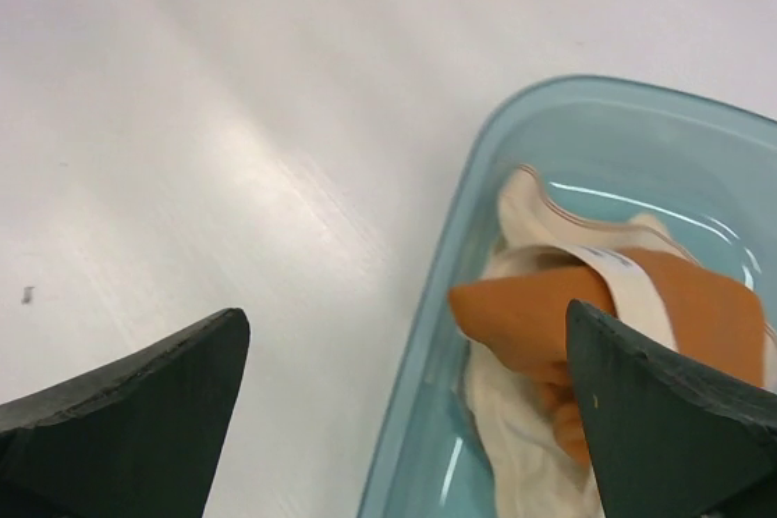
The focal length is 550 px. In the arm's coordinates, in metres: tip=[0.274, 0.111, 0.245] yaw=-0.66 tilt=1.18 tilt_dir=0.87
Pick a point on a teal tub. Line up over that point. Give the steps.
Teal tub: pixel (436, 270)
Spot straight below the gripper: (387, 377)
Gap right in the image ≈ 0.026 m
Gap up in the image ≈ 0.054 m
Image right, in the arm's axes = (cos(yaw), sin(yaw)) = (cos(-0.66), sin(-0.66)) = (0.790, -0.613)
Image up, in the arm's axes = (-sin(yaw), cos(yaw)) = (0.613, 0.790)
Move = gap right × image right + gap up × image up = 0.026 × (0.790, -0.613) + 0.054 × (0.613, 0.790) = (0.054, 0.027) m
Target = tip + move = (0.274, 0.111) + (0.054, 0.027) = (0.328, 0.138) m
Distance to move = √(0.054² + 0.027²) = 0.060 m
Lined up already (within 0.02 m)? 0.060 ≥ 0.02, so no
